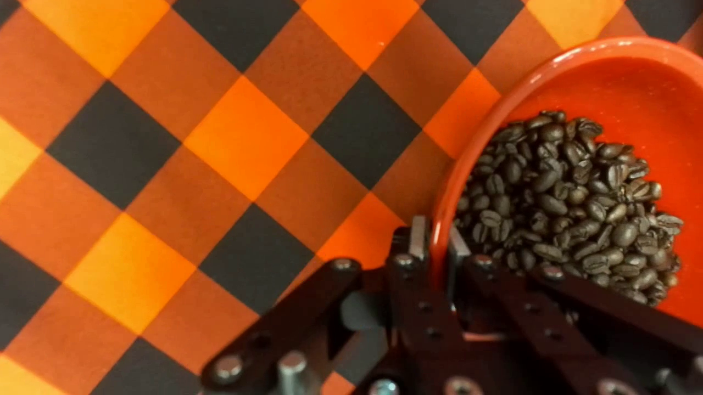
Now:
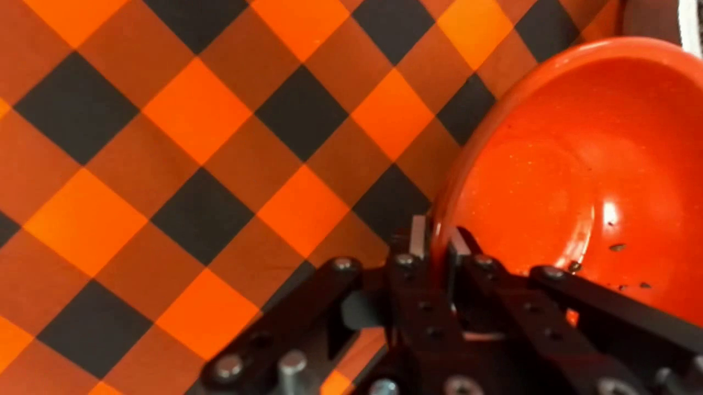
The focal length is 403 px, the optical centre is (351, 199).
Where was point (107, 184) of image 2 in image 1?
[151, 229]
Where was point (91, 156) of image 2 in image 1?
[132, 199]
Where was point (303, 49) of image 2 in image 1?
[365, 55]
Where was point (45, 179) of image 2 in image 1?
[84, 227]
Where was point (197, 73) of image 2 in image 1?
[244, 94]
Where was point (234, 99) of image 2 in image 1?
[287, 121]
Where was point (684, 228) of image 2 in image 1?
out of view
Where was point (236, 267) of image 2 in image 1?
hidden
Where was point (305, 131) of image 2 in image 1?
[370, 152]
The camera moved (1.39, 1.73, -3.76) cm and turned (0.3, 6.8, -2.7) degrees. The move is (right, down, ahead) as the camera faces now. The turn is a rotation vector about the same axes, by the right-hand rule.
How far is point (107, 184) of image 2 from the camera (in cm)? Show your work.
Same point in image 1: (151, 229)
Lens distortion: small
Corrected for the turn = (151, 229) rotated by (-0.3, -6.8, 2.7) degrees = (86, 222)
Disparity in y = 222 − 184 = 38 px
Pixels from centre = 222 − 199 = 23 px
Depth = (focal length × move down − pixels from centre × move ahead) / disparity = (403 × 1.73 − 23 × (-3.76)) / 38 = (697.19 − (-86.48)) / 38 = 783.67 / 38 = 20.6 cm
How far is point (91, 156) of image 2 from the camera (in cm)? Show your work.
Same point in image 1: (132, 199)
Lens distortion: small
Corrected for the turn = (132, 199) rotated by (-0.3, -6.8, 2.7) degrees = (66, 189)
Disparity in y = 189 − 156 = 33 px
Pixels from centre = 189 − 199 = -10 px
Depth = (focal length × move down − pixels from centre × move ahead) / disparity = (403 × 1.73 − (-10) × (-3.76)) / 33 = (697.19 − 37.6) / 33 = 659.59 / 33 = 20.0 cm
